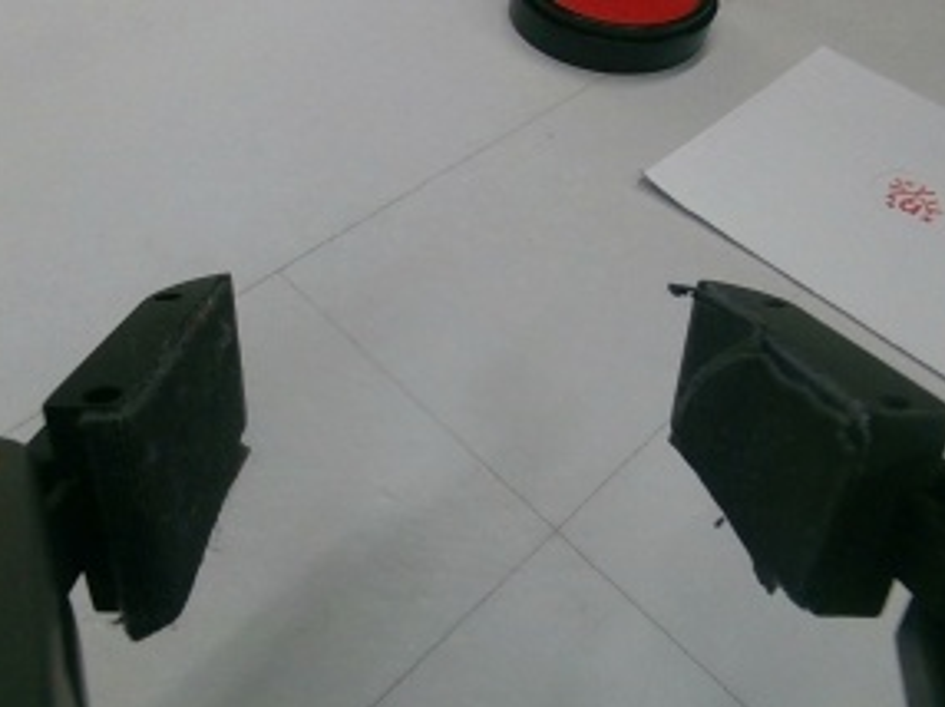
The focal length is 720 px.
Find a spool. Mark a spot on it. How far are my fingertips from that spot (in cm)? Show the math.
Where the fingertips would meet: at (444, 365), depth: about 10.8 cm
Spool: at (626, 37), depth: about 22.3 cm
Ahead = object depth - fingertip depth = 22.3 - 10.8 = 11.5 cm
Right of the fingertips: about 6.2 cm
Down from the fingertips: about -10.8 cm
Total distance = sqrt(ahead^2 + right^2 + down^2) = sqrt(11.5^2 + 6.2^2 + (-10.8)^2) = 17.0 cm
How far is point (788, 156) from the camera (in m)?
0.21
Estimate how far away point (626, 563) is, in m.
0.14
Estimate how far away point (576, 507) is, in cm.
14.7
